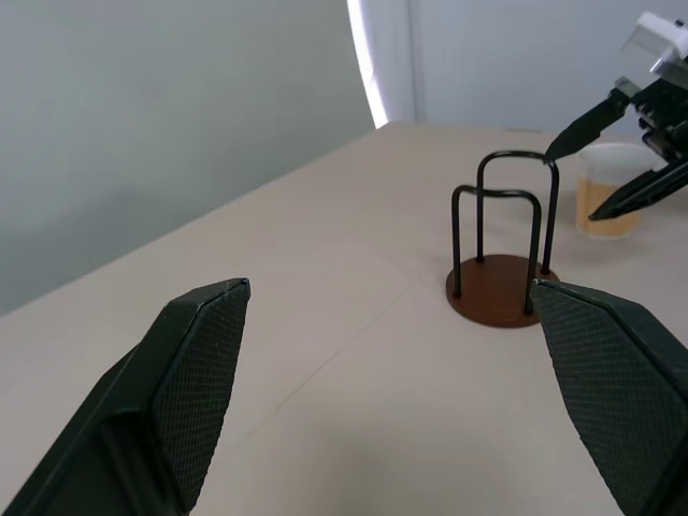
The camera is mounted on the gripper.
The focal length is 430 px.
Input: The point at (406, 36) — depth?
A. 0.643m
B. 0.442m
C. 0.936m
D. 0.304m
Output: C
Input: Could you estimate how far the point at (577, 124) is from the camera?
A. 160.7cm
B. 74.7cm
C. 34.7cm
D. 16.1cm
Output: C
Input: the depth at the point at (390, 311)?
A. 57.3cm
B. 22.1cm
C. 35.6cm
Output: C
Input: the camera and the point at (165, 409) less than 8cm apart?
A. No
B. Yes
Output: B
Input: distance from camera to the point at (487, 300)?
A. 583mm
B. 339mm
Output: B
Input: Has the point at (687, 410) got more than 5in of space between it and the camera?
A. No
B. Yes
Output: A
